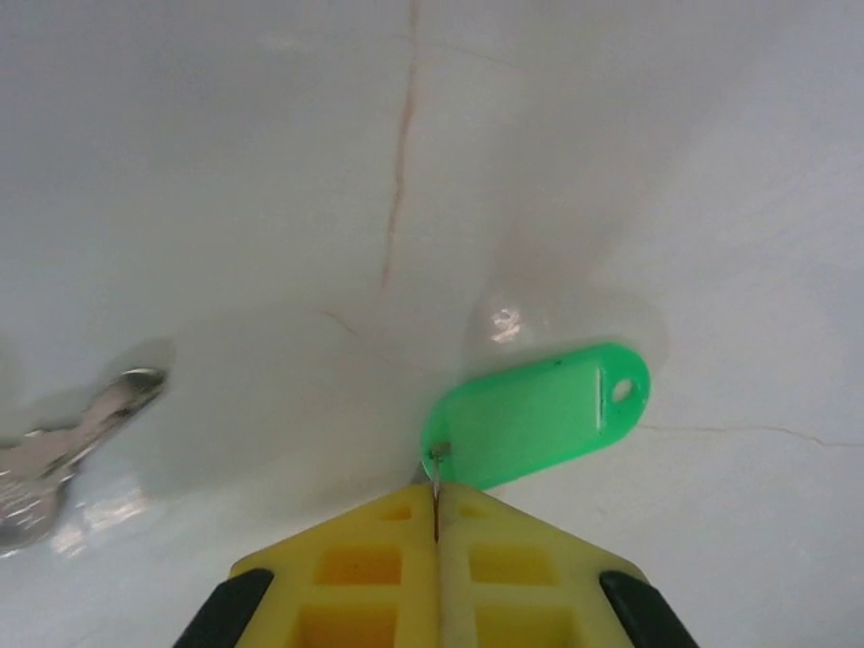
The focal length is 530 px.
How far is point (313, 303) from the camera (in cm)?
8.3
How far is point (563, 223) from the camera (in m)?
0.090
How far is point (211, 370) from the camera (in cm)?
8.3
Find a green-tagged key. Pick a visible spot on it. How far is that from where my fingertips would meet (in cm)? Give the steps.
Where the fingertips would meet: pixel (437, 513), depth ≈ 9.4 cm
Green-tagged key: pixel (517, 421), depth ≈ 9.9 cm
Ahead = object depth - fingertip depth = 9.9 - 9.4 = 0.5 cm
Right of the fingertips ≈ 1.5 cm
Down from the fingertips ≈ -1.5 cm
Total distance = sqrt(ahead^2 + right^2 + down^2) = sqrt(0.5^2 + 1.5^2 + (-1.5)^2) = 2.2 cm
